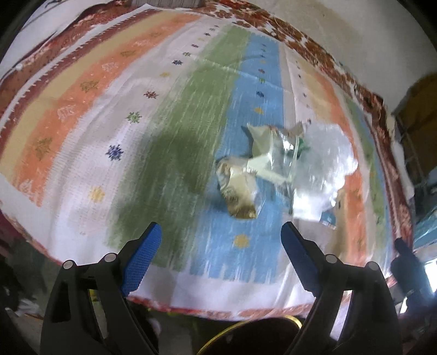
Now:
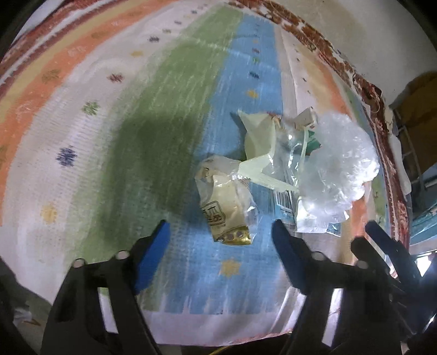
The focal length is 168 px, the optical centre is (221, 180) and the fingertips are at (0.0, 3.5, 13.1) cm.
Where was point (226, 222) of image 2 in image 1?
[239, 202]
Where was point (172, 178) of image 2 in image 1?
[200, 171]
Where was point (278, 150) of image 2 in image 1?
[276, 153]
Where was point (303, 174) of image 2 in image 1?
[295, 170]
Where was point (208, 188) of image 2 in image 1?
[226, 178]
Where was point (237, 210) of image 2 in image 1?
[247, 193]
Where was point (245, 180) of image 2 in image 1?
[252, 173]
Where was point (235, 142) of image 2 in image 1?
[245, 147]
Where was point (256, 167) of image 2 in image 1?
[259, 164]
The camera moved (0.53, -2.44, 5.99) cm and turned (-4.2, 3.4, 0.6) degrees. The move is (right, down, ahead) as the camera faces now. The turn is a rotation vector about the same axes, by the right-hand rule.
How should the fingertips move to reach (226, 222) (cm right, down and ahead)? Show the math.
In image 1: (239, 202)
Lens distortion: small
Corrected for the turn = (239, 202) rotated by (4.2, -3.4, -0.6) degrees = (229, 189)
Parallax in y = 189 - 222 = -33 px
Pixels from centre = 189 - 180 = 9 px
Depth = (focal length · move down - pixels from centre · move ahead) / parallax = (168 · (-2.44) - 9 · 5.99) / (-33) = (-409.92 - 53.91) / (-33) = -463.83 / (-33) = 14.1 cm
Right of the camera = (x - centre x) · depth / focal length = (226 - 221) · 14.1 / 168 = 0.4 cm
Down from the camera = (y - centre y) · depth / focal length = (222 - 180) · 14.1 / 168 = 3.5 cm
Offset = (right, down, depth) - fingertips = (0.4, 3.5, 14.1) - (0.0, 3.5, 13.1) = (0.4, 0.0, 1.0) cm
Between the fingers? maybe
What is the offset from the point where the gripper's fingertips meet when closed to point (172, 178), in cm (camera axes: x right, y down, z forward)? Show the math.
In image 1: (200, 171)
Lens distortion: small
Corrected for the turn = (200, 171) rotated by (4.2, -3.4, -0.6) degrees = (189, 159)
Parallax in y = 159 - 178 = -19 px
Pixels from centre = 159 - 180 = -21 px
Depth = (focal length · move down - pixels from centre · move ahead) / parallax = (168 · (-2.44) - (-21) · 5.99) / (-19) = (-409.92 - (-125.79)) / (-19) = -284.13 / (-19) = 15.0 cm
Right of the camera = (x - centre x) · depth / focal length = (172 - 221) · 15.0 / 168 = -4.4 cm
Down from the camera = (y - centre y) · depth / focal length = (178 - 180) · 15.0 / 168 = -0.2 cm
Offset = (right, down, depth) - fingertips = (-4.4, -0.2, 15.0) - (0.0, 3.5, 13.1) = (-4.4, -3.7, 1.9) cm
Between the fingers? no
